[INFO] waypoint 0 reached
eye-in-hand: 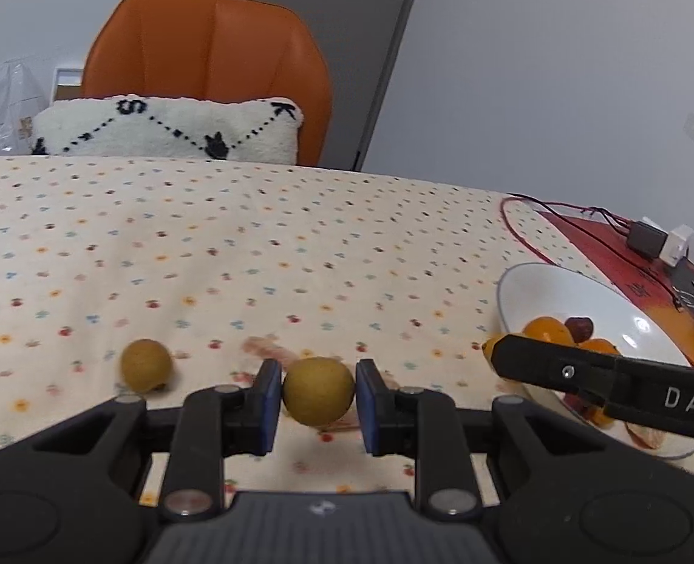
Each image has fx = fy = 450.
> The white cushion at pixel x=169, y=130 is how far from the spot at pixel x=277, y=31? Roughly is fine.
320 mm
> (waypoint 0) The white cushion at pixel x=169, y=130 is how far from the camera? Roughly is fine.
658 mm
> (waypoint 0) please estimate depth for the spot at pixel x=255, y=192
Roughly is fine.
412 mm
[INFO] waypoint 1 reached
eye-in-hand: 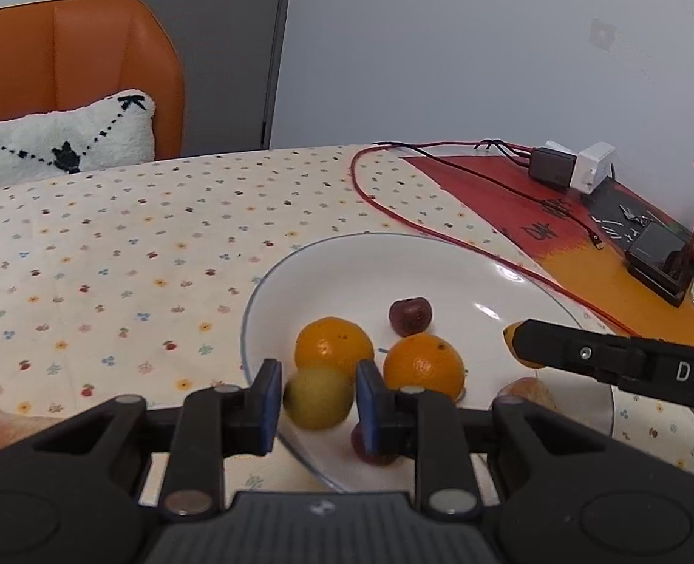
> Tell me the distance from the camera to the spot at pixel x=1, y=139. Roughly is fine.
517 mm
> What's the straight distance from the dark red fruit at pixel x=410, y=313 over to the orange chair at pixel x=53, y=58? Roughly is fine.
794 mm
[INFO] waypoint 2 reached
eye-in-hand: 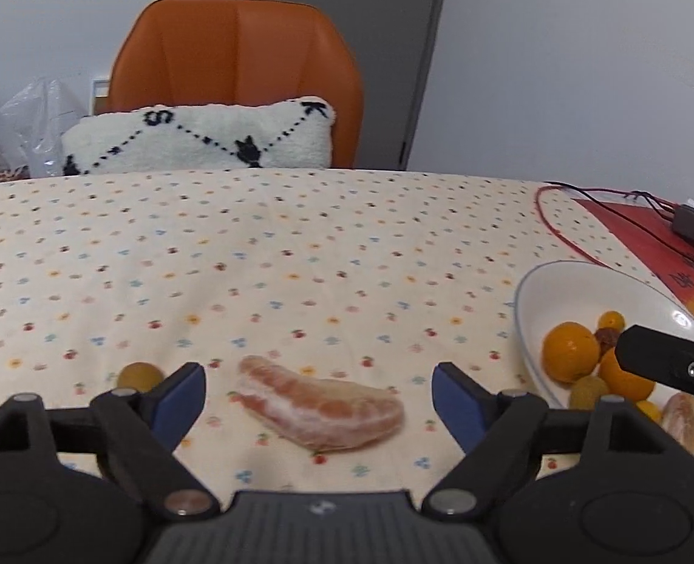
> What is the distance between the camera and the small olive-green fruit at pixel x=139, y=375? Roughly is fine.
202 mm
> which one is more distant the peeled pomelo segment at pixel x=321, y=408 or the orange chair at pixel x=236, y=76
the orange chair
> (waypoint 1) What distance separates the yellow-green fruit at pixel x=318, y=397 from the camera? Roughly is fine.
141 mm
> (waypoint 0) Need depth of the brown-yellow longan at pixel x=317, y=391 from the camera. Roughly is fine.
141 mm
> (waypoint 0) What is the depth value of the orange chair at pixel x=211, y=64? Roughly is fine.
776 mm
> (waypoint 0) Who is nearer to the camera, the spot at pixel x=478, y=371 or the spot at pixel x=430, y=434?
the spot at pixel x=430, y=434
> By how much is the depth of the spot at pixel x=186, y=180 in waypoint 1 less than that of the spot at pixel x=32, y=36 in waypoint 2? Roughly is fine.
821 mm
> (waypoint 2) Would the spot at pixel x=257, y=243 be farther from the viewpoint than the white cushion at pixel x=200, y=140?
no
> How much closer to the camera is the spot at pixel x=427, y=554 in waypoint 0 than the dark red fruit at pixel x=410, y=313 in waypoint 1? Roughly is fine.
216 mm
